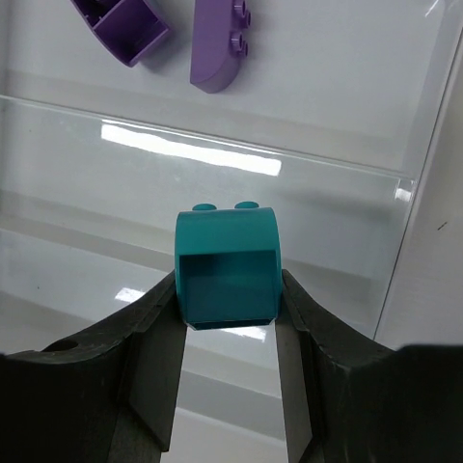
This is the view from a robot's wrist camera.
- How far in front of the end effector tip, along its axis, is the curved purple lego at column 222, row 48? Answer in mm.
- About 110 millimetres.
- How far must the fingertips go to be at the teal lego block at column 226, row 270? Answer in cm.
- About 2.8 centimetres.
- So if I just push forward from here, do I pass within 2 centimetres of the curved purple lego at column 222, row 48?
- No.
